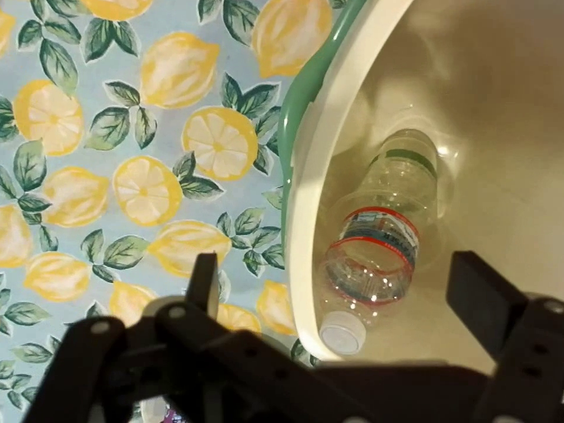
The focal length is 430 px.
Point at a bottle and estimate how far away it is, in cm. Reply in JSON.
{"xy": [383, 215], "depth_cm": 32.4}
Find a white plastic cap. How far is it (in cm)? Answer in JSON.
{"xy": [342, 328], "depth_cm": 27.1}
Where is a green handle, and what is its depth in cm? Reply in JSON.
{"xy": [308, 81], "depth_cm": 34.4}
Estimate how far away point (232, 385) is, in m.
0.087
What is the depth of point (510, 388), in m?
0.078
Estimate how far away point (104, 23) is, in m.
0.420
